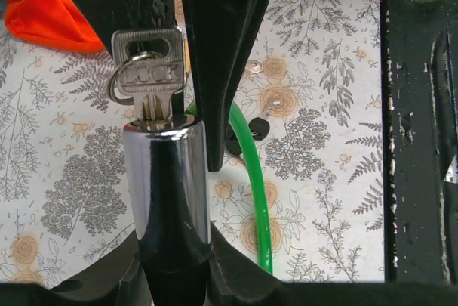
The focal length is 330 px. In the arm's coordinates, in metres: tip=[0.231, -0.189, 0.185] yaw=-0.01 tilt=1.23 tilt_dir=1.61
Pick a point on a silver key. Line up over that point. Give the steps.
Silver key: at (151, 80)
Going straight down, the gripper lands at: (178, 222)
Gap right in the picture ~ 0.003 m
Gap up in the picture ~ 0.021 m
Picture right, in the arm's axes = (cos(yaw), sin(yaw)) = (cos(-0.01), sin(-0.01)) = (1.000, -0.010)
Picture up, in the arm's axes = (-sin(yaw), cos(yaw)) = (0.010, 1.000)
Move = gap right * picture right + gap up * picture up = 0.003 * (1.000, -0.010) + 0.021 * (0.010, 1.000) = (0.003, 0.021) m
Target = tip + move = (0.231, -0.189) + (0.003, 0.021) = (0.234, -0.168) m
Distance to move = sqrt(0.003**2 + 0.021**2) = 0.021 m
Lined up before moving (within 0.02 m)? 0.021 >= 0.02, so no
